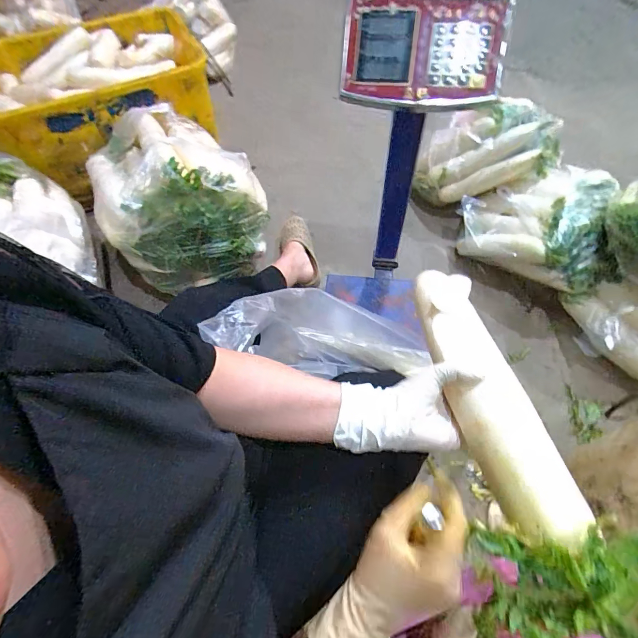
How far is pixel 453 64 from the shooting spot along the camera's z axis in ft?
1.79

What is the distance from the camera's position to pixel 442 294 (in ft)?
1.63

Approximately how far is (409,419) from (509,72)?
1.92 meters

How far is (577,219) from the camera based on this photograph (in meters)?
0.87

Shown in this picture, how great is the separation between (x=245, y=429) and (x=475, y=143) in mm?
1020

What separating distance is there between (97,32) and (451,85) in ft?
3.55

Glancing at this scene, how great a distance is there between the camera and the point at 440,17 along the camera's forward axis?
1.695ft

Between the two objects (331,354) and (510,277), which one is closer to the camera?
(331,354)

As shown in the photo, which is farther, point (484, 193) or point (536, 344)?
point (484, 193)

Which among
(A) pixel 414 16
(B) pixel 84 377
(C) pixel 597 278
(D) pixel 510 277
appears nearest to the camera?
(B) pixel 84 377

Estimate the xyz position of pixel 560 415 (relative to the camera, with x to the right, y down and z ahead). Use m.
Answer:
(0.565, 0.225, 0.852)

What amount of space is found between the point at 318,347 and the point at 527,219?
2.248 feet

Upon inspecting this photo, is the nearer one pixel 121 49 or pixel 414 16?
pixel 414 16

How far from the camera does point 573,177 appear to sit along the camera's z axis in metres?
0.95

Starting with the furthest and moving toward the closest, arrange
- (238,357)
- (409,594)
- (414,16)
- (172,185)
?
1. (172,185)
2. (414,16)
3. (238,357)
4. (409,594)

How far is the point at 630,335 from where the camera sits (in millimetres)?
783

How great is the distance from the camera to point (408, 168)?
2.589 feet

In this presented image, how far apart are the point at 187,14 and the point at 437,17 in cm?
124.4

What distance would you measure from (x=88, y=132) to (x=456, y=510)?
1.18m

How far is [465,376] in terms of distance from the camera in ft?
1.22

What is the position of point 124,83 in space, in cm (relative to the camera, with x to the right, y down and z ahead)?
(-54.6, -66.2, 102.1)

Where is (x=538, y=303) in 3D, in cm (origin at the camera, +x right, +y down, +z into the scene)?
(60.2, -4.2, 99.7)

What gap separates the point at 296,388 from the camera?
386mm
